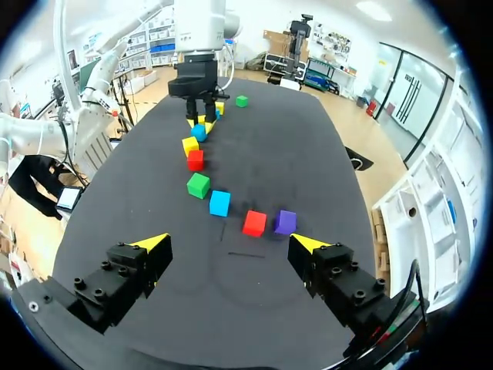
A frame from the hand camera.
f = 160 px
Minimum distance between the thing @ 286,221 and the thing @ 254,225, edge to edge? 0.019 m
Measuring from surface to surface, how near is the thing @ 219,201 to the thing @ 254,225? 0.030 m
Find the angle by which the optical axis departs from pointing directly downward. 37°
